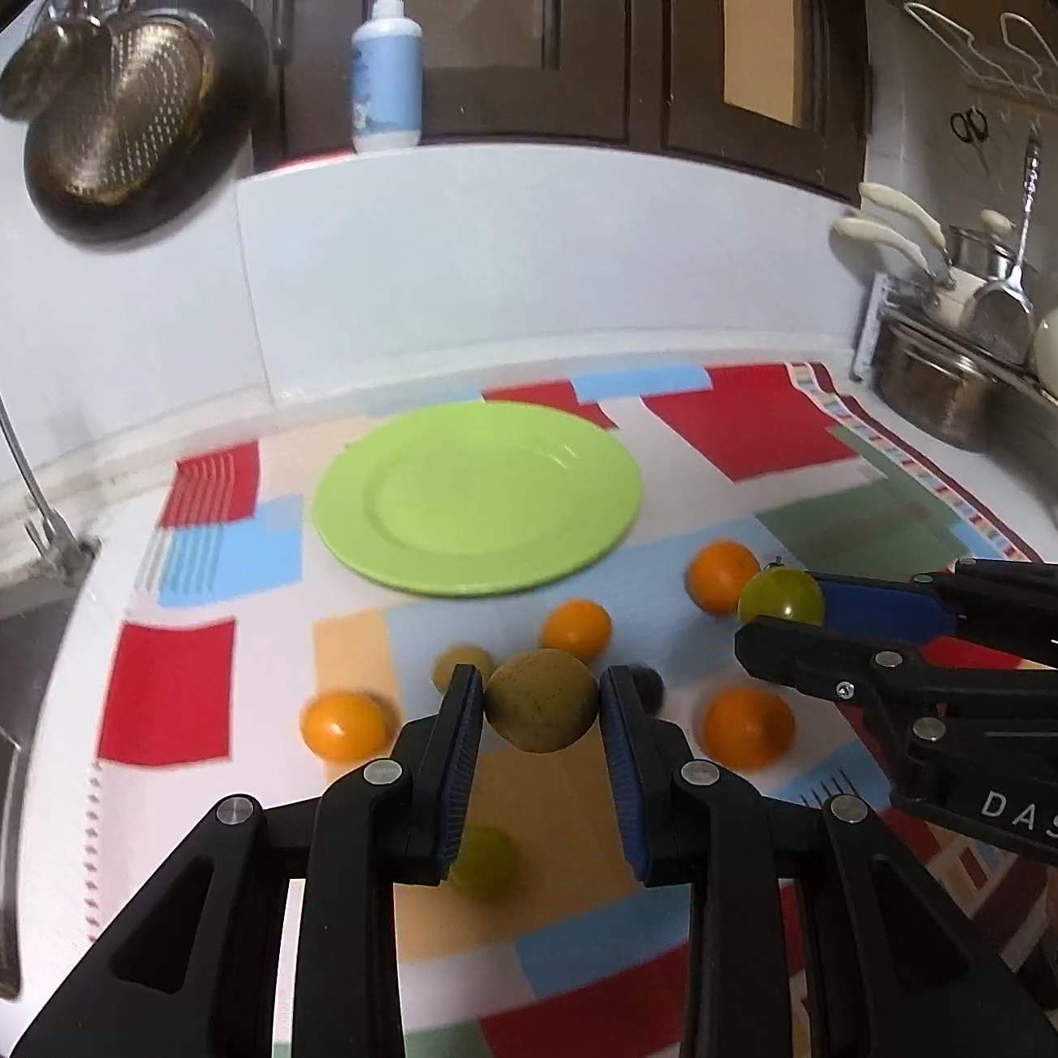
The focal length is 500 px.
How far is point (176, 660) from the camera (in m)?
0.224
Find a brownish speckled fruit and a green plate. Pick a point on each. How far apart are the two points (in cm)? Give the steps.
Brownish speckled fruit: at (544, 699), depth ≈ 11.5 cm
Green plate: at (475, 497), depth ≈ 33.4 cm
Gap in the image plane ≈ 8.4 cm
Depth gap = 33.4 - 11.5 = 21.9 cm
Total distance = sqrt(gap in the image plane^2 + depth gap^2) = sqrt(8.4^2 + 21.9^2) = 23.5 cm
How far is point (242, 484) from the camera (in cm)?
35.5
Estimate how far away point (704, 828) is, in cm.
7.1
